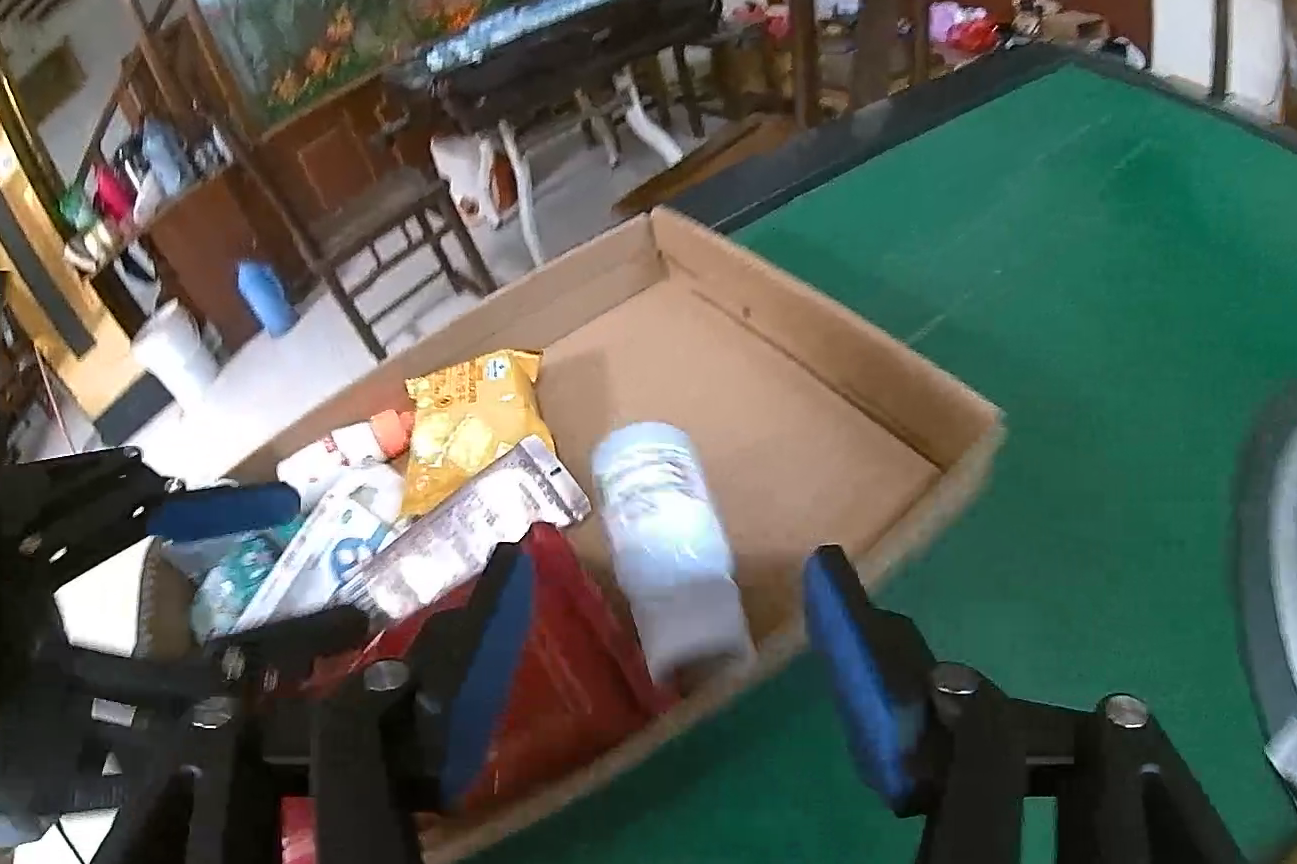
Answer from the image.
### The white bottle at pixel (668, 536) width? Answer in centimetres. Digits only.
3.3

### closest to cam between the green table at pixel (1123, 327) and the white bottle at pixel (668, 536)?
white bottle

